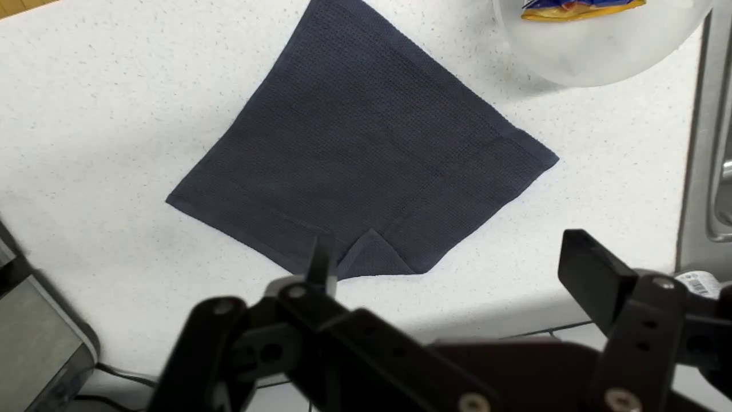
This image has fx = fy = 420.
How far does the spot at pixel (653, 73) lie from the point of view of this shot (centimeters)? Round it.
Answer:
48
How far back from the lens is the towel at pixel (343, 131) (centimeters)? Round it.
Answer:
50
Please compute the straight-line distance between the towel at pixel (343, 131) and the spot at pixel (472, 35). Answer in centimeters. Round it.
Answer:
18
Along the viewing direction, how far away is the spot at pixel (189, 54) (centimeters)? Round it.
Answer:
46
depth from camera for the spot at pixel (52, 217)
Answer in centimeters. Round it.
Answer:
56
From where this photo was taken, how far away is the spot at pixel (265, 82) (centimeters)? Round it.
Answer:
47
Depth estimate for the spot at pixel (267, 140), please. Answer in centimeters. Round it.
Answer:
51
Compare the spot at pixel (223, 237) with the spot at pixel (472, 35): which one is closer to the camera?
Answer:
spot at pixel (472, 35)
